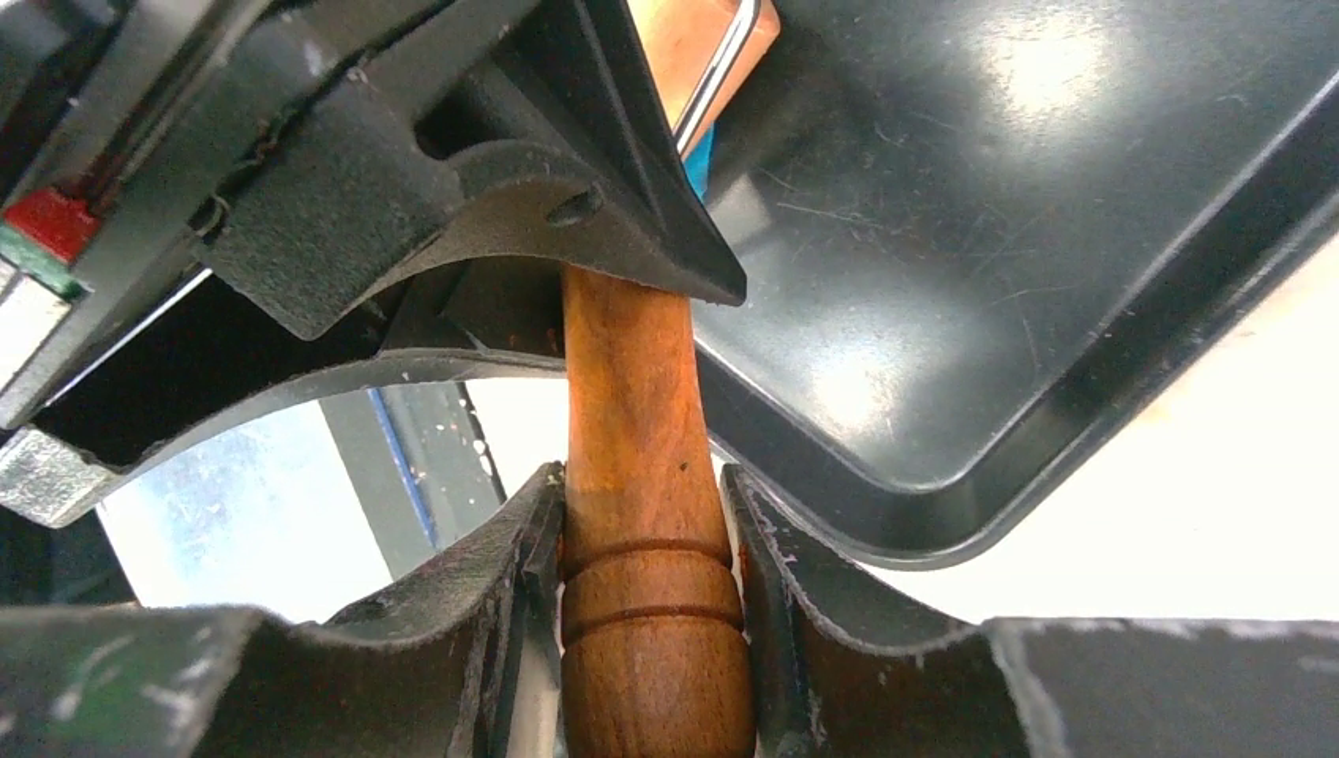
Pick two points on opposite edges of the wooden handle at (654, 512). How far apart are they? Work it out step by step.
True span ~ 2.6 cm
Endpoints: (567, 512), (720, 512)
Apparent span = 720 - 567 = 153 px
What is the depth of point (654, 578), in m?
0.10
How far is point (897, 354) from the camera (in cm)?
20.6
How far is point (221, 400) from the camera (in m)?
0.10
